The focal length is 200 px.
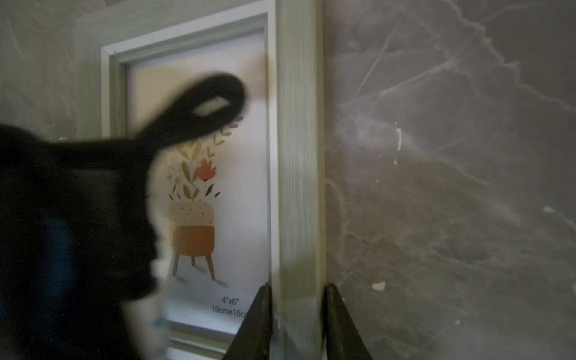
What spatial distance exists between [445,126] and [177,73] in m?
0.139

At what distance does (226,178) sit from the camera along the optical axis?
4.31 inches

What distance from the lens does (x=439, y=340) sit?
0.277ft

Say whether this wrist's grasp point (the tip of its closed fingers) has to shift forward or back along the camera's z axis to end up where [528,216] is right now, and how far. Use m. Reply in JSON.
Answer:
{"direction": "back", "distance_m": 0.020}

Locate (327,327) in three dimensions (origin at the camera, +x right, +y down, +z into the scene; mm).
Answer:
(16, 56, 82)

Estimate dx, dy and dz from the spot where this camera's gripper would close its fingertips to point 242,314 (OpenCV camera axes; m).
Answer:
(-0.025, 0.015, 0.011)

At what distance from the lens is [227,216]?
0.110 metres

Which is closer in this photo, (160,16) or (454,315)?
(454,315)

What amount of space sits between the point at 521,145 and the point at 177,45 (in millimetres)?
168

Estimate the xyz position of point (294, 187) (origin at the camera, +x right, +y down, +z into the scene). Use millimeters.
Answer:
(2, 3, 87)

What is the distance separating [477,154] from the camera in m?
0.080

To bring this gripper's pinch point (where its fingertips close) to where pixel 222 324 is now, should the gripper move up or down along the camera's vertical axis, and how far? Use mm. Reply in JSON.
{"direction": "down", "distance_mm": 23}

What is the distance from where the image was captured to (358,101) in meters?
0.092

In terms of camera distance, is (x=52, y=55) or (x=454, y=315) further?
(x=52, y=55)

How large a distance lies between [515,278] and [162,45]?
0.651 feet

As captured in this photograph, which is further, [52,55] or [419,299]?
[52,55]

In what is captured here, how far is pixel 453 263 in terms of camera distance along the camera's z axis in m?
0.083

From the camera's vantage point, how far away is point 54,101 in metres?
0.157

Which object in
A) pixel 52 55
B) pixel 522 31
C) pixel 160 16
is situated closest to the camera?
pixel 522 31

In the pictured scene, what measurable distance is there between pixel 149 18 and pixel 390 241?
0.171 m

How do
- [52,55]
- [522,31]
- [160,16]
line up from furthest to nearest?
[52,55], [160,16], [522,31]

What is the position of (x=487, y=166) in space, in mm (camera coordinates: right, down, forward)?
(78, -5, 79)

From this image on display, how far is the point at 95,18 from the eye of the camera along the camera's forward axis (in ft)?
0.421

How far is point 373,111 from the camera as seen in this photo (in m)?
0.090

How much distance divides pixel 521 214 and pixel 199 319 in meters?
0.157

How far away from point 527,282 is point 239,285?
0.398ft

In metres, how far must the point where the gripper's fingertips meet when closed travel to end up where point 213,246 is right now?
0.049
